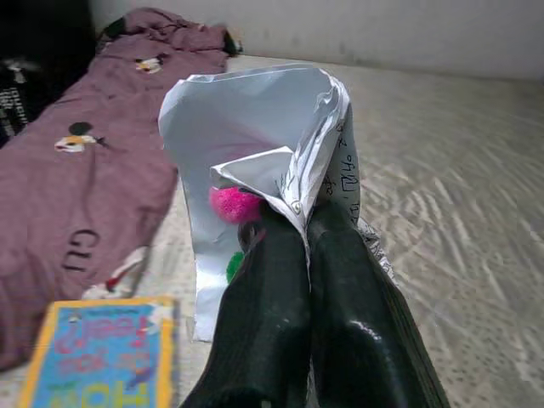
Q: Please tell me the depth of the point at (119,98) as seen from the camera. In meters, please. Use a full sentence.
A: The point at (119,98) is at a depth of 0.930 metres.
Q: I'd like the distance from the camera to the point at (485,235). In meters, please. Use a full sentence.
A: The image puts the point at (485,235) at a depth of 0.672 metres.
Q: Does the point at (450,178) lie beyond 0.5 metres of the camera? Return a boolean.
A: True
